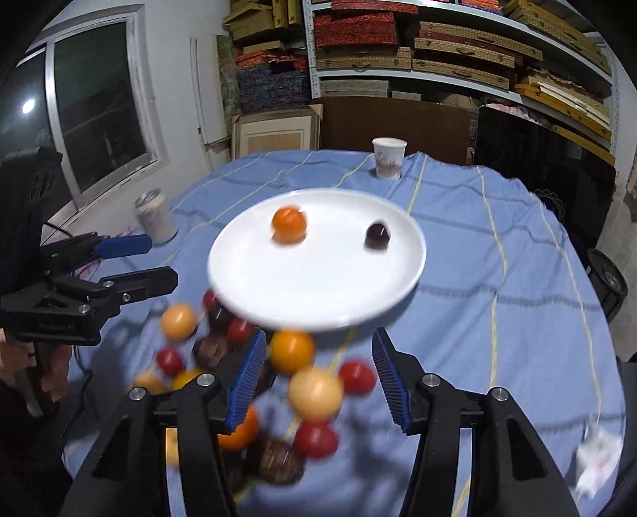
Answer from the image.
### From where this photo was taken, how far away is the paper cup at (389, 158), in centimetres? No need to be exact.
45 cm

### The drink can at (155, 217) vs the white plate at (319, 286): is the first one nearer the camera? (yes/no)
no

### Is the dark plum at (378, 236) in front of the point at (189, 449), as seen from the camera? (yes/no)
no

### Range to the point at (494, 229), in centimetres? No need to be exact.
34 cm

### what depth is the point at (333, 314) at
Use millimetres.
233 mm

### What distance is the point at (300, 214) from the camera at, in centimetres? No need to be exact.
31 cm

